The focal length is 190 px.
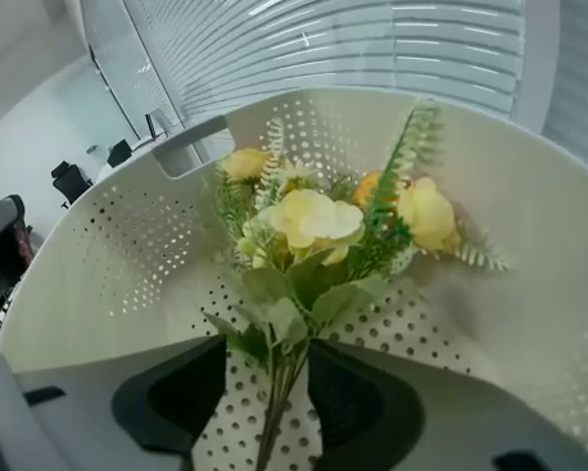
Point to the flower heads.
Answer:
(313, 227)

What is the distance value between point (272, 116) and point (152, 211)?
0.496 feet

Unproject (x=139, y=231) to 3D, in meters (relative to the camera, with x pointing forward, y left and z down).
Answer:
(0.165, 0.159, -0.006)

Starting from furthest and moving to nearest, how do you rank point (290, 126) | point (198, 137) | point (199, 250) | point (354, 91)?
point (199, 250) → point (290, 126) → point (198, 137) → point (354, 91)

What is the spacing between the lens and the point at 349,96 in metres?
0.133

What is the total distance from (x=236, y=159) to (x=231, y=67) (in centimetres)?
41.0

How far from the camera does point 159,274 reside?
0.195m

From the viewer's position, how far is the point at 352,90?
0.414ft

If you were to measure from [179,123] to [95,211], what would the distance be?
0.959 metres

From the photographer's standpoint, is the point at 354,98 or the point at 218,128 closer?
the point at 354,98

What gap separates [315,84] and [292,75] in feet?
0.178

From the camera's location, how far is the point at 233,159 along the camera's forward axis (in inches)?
6.60

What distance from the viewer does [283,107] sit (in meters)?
0.170

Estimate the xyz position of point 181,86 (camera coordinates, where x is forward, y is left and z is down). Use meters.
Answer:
(0.584, 0.423, -0.595)

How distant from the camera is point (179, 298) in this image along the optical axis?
0.189 meters

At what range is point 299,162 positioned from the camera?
203 millimetres

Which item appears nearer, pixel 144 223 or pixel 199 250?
pixel 144 223

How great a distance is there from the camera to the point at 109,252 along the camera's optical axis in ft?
0.482
